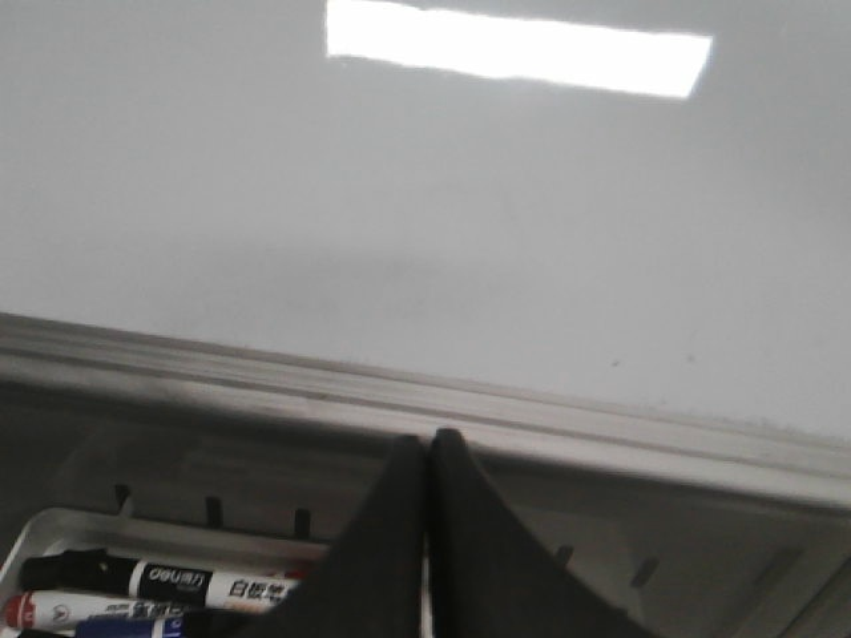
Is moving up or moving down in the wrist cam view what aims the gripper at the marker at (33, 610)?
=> down
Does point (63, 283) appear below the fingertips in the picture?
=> No
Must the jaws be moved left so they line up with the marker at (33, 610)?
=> Yes
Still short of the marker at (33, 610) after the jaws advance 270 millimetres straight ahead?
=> No
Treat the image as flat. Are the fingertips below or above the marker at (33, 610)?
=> Above
